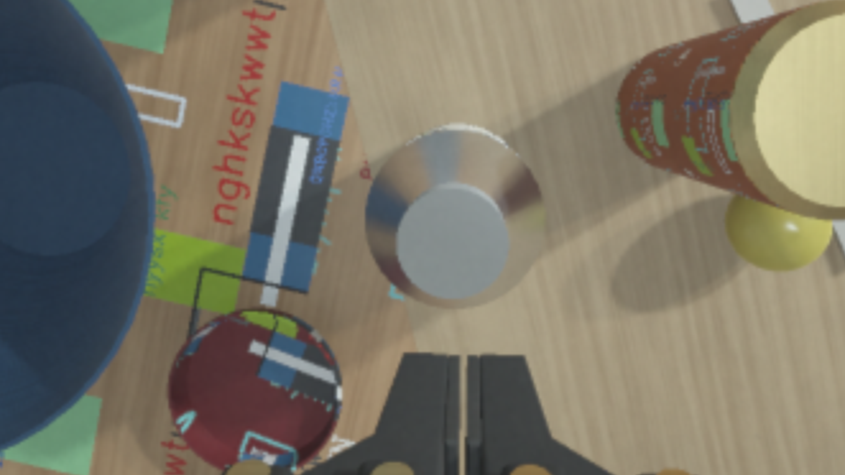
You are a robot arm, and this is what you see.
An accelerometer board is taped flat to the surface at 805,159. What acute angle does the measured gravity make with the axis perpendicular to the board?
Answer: 0 degrees
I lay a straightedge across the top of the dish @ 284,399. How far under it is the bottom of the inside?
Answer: 12 mm
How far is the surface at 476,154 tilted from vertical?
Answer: 34 degrees
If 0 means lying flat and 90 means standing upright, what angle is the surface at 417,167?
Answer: 56 degrees
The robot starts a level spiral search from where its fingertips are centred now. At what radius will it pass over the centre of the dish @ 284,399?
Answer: 122 mm
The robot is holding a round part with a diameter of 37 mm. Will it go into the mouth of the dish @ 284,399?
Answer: yes
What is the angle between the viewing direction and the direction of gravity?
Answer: 12 degrees
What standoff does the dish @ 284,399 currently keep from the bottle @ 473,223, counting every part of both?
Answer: 58 mm
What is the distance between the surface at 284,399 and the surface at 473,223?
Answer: 173 mm
